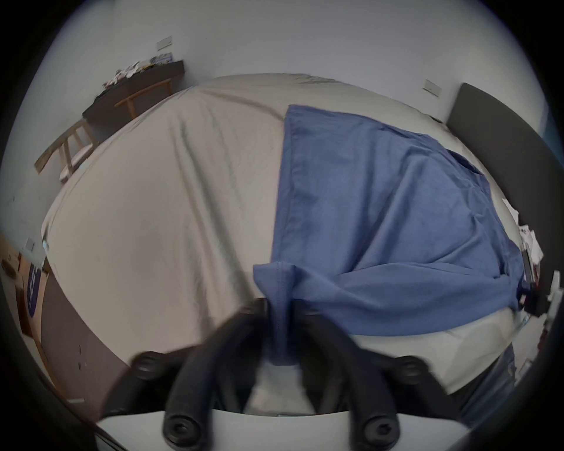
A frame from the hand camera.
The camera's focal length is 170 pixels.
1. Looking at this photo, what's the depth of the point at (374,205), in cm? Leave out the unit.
18.4
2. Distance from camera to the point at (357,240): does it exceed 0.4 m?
No.
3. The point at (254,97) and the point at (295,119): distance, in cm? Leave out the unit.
25.7
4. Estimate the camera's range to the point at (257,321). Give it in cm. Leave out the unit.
7.6
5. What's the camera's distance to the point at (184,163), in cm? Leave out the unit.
21.0
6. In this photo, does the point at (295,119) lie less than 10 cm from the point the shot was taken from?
No.
